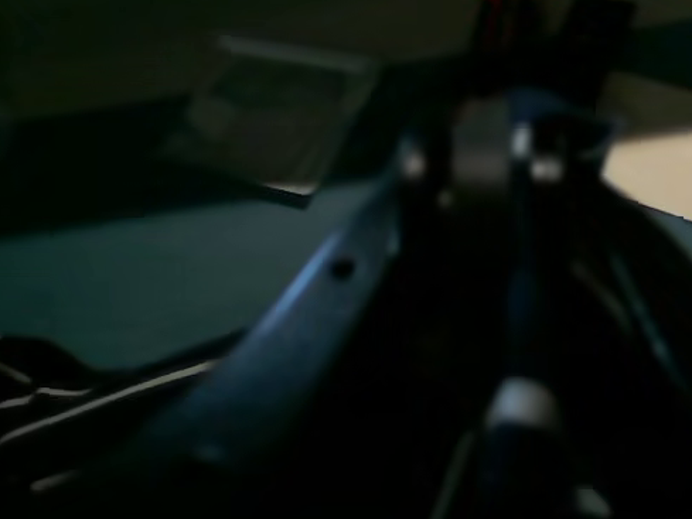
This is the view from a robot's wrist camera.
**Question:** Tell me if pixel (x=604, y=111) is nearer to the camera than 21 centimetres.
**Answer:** no

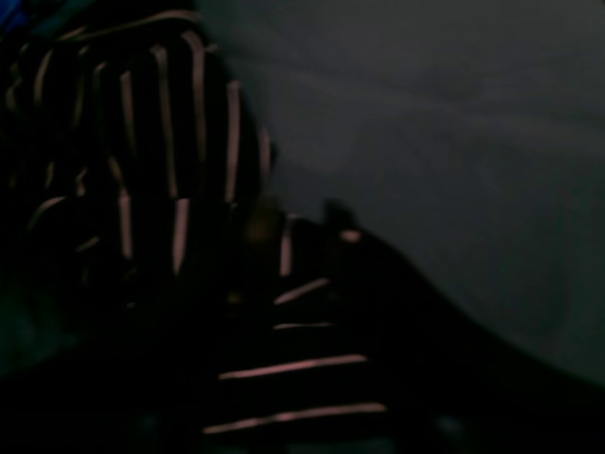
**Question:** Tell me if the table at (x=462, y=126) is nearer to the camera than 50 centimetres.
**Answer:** yes

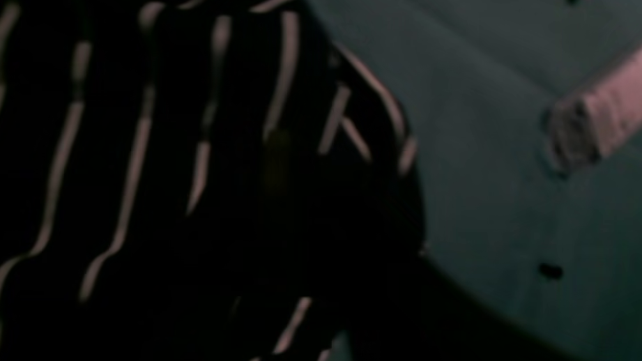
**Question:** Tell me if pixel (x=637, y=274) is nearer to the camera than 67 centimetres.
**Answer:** yes

